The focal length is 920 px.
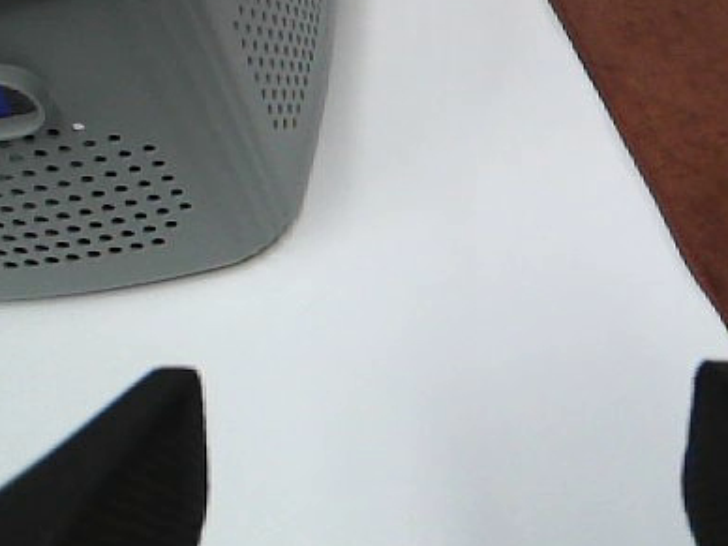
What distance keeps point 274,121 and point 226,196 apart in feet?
0.143

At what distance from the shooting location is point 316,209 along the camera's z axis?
1.564 feet

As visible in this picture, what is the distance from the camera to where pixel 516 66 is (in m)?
0.502

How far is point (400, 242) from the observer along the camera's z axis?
45.3 centimetres

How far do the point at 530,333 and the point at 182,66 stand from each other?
18.5 cm

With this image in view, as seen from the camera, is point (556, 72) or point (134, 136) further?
point (556, 72)

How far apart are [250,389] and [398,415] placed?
7.0cm

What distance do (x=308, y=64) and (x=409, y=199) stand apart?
0.304 feet

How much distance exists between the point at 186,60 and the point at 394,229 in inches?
5.60

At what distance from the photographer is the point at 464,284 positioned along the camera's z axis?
43.0cm

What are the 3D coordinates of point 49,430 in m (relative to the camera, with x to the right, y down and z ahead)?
(-0.139, 0.069, 0.440)

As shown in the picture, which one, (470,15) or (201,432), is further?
(470,15)

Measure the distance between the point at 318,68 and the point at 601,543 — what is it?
0.941 feet

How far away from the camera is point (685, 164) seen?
43.8 centimetres

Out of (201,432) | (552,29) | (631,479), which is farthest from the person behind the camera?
(552,29)

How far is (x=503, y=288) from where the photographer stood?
1.394ft

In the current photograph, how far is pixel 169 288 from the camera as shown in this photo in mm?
469

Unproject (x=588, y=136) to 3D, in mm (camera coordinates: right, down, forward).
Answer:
(115, -70, 463)

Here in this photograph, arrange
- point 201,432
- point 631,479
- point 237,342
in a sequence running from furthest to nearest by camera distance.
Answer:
point 237,342 > point 631,479 > point 201,432

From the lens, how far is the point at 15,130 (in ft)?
1.196

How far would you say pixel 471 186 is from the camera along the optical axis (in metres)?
0.461

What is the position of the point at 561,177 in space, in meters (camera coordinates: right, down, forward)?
(0.098, -0.047, 0.452)

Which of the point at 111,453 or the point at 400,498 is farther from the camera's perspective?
the point at 400,498
